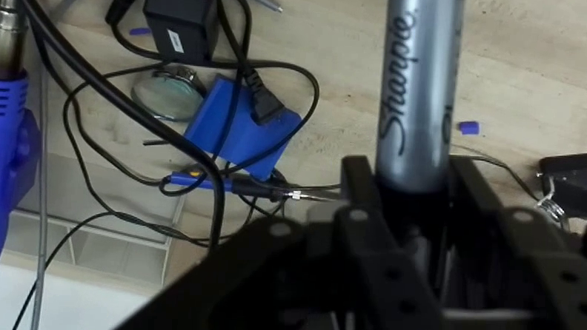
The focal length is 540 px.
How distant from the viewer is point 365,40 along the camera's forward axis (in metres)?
0.39

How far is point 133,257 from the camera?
24.39 inches

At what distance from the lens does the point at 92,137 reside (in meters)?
0.54

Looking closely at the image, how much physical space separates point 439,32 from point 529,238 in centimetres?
5.6

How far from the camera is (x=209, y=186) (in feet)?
1.81

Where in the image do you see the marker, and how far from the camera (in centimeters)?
(423, 55), 14.0 centimeters

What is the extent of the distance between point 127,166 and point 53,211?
0.08m

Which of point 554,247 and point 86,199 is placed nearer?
point 554,247

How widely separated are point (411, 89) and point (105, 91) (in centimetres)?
20.9

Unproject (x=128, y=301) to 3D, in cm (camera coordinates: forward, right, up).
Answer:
(68.4, -20.2, -16.7)

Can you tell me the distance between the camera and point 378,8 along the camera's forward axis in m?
0.36

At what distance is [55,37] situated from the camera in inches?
11.14

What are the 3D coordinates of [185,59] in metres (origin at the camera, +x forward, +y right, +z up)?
(0.389, -0.077, 0.076)

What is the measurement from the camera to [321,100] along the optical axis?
0.45 meters

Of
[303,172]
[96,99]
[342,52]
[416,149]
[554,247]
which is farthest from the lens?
[303,172]

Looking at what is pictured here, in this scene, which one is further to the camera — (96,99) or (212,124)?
(96,99)

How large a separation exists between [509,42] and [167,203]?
0.38 meters

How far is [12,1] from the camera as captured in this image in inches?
13.32
